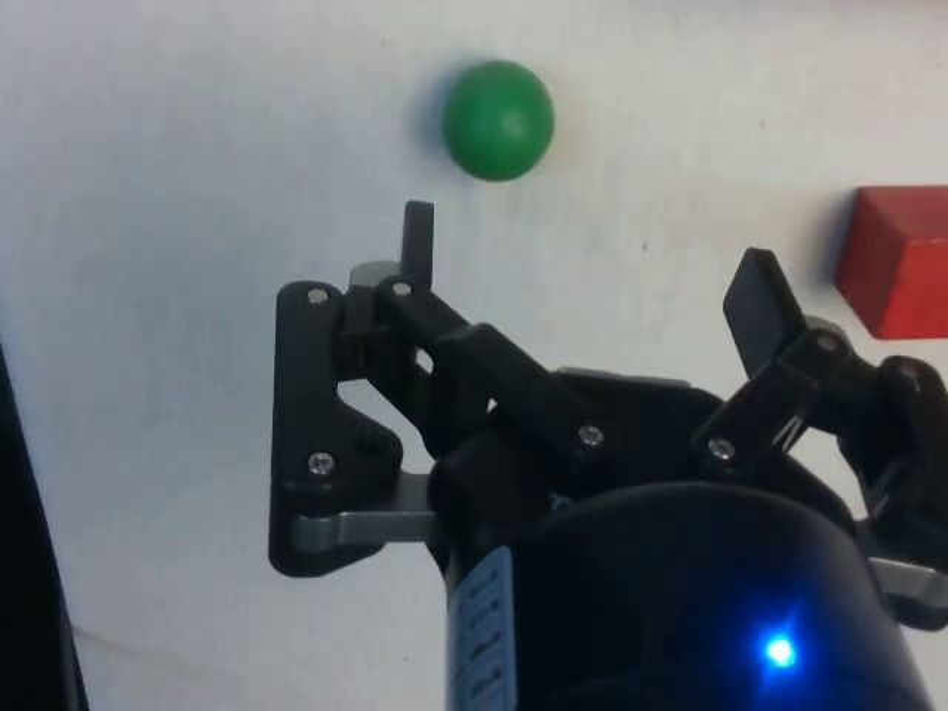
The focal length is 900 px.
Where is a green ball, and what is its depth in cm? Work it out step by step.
Position in the image: (498, 110)
Edges: (497, 61), (497, 179)
Apparent size = 179 - 61 = 118 px
Actual size ~ 4.3 cm
Distance from the camera = focal length * actual size / apparent size = 900 * 4.3 / 118 = 32.8 cm
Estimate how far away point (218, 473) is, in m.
0.476
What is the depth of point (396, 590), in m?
0.536
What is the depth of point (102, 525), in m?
0.494
